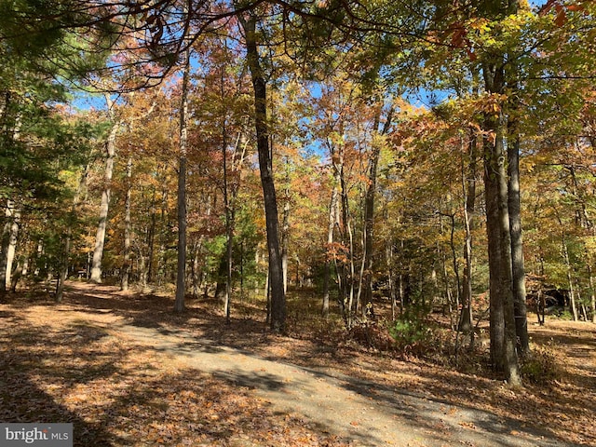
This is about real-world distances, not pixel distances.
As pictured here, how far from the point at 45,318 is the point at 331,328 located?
890 cm

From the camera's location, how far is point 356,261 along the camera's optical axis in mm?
15664

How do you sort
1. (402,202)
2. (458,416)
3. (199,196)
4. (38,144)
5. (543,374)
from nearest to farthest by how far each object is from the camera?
(458,416), (543,374), (38,144), (402,202), (199,196)

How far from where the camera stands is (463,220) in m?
11.8

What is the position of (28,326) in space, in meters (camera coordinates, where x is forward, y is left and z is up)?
(8.17, 6.52, -2.49)

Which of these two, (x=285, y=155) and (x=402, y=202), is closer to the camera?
(x=402, y=202)

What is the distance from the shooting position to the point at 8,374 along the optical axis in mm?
4988

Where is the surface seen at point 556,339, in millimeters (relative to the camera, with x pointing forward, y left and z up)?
(14906, -11398, -5114)

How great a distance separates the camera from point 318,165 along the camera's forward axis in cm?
1416

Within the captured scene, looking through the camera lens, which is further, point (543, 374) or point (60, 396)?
point (543, 374)

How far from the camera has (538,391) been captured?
7320mm

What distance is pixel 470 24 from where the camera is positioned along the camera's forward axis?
3.47 meters

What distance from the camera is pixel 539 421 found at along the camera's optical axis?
5801mm

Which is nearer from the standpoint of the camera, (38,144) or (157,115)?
(38,144)

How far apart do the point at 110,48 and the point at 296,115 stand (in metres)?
8.76

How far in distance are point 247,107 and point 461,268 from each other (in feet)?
39.4

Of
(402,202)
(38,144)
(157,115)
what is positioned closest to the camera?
(38,144)

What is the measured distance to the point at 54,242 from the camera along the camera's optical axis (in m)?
11.6

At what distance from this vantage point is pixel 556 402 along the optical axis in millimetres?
6895

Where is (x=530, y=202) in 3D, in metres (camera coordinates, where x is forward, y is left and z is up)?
(20.38, -14.01, 1.26)

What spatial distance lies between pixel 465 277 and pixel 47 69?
1305 centimetres

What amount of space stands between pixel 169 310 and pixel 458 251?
13.1 meters

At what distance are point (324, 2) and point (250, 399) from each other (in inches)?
216
